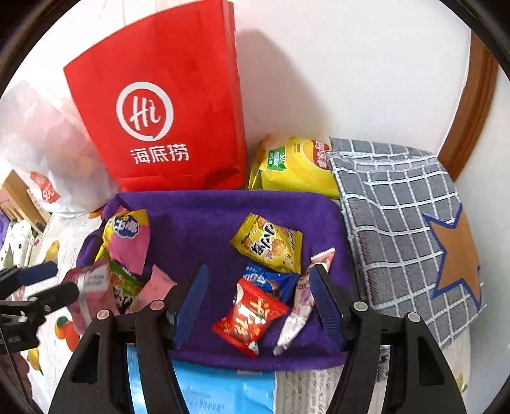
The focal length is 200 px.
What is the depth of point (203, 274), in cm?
10.5
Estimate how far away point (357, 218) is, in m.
0.20
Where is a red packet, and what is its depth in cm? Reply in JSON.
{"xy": [254, 311], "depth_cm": 16.8}
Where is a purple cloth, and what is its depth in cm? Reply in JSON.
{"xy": [193, 226], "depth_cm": 26.1}
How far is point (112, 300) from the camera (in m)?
0.14
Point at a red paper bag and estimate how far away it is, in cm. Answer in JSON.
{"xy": [156, 91], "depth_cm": 15.9}
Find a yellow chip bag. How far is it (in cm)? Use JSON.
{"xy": [275, 246], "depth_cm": 19.8}
